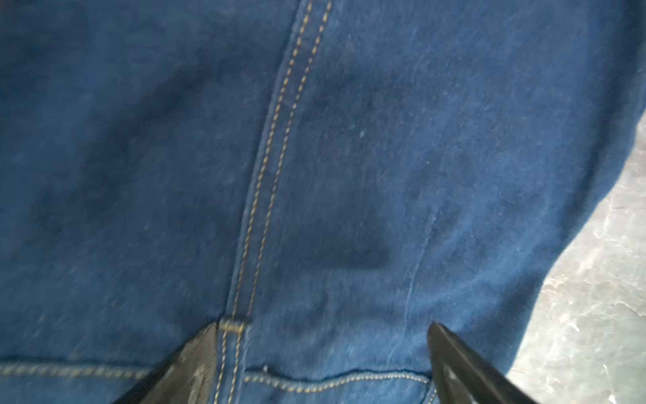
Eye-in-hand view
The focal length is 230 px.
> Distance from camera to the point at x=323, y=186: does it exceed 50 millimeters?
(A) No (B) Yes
(B)
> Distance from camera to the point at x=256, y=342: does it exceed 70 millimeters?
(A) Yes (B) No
(A)
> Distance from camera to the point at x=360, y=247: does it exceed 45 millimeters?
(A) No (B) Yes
(B)
